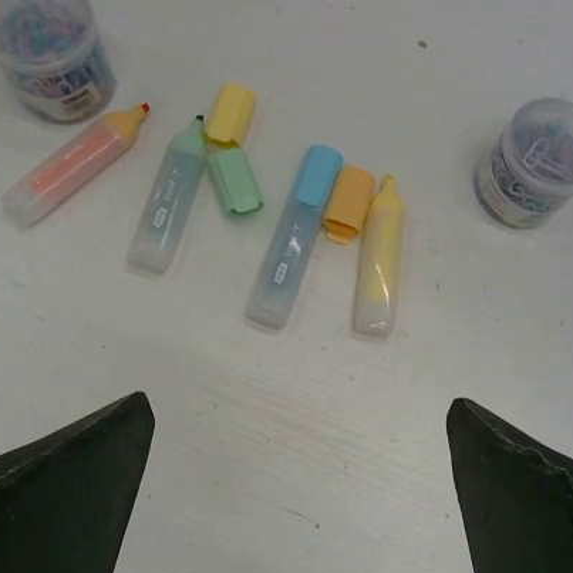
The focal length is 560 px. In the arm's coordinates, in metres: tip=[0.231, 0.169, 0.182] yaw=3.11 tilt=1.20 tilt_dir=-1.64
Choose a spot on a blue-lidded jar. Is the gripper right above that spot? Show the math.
Blue-lidded jar: at (44, 43)
Where the gripper would land: (279, 469)
Gap right in the image ≈ -0.137 m
Gap up in the image ≈ 0.220 m
Image right, in the arm's axes = (cos(yaw), sin(yaw)) = (cos(3.11), sin(3.11)) = (-1.000, 0.032)
Image up, in the arm's axes = (-sin(yaw), cos(yaw)) = (-0.032, -1.000)
Move = gap right · image right + gap up · image up = -0.137 · (-1.000, 0.032) + 0.220 · (-0.032, -1.000) = (0.130, -0.224) m
Target = tip + move = (0.231, 0.169) + (0.130, -0.224) = (0.361, -0.055) m
Distance to move = √(0.130² + (-0.224)²) = 0.259 m
Lined up (within 0.02 m)? 0.259 ≥ 0.02, so no
